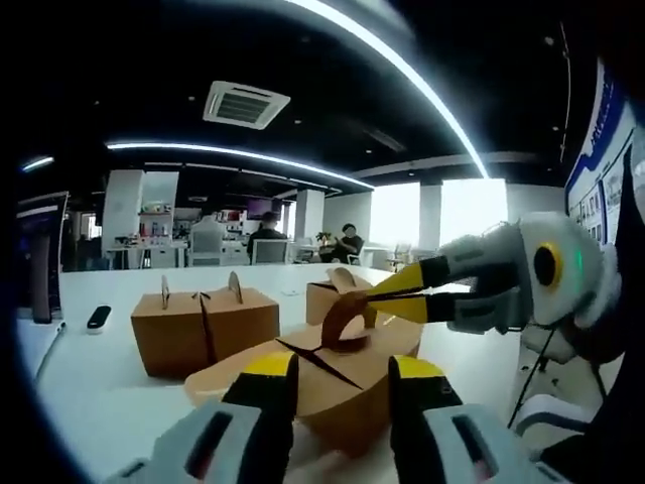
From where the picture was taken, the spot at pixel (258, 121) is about 2.16 meters away.
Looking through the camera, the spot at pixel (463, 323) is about 0.13 meters away.
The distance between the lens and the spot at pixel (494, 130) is 2.03 meters.
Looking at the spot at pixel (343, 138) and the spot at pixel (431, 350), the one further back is the spot at pixel (343, 138).
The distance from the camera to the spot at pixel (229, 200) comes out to 5.10 meters.
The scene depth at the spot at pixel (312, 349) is 0.14 meters.
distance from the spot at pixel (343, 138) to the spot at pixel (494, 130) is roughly 2.47 meters
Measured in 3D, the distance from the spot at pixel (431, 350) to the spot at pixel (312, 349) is 0.26 meters.
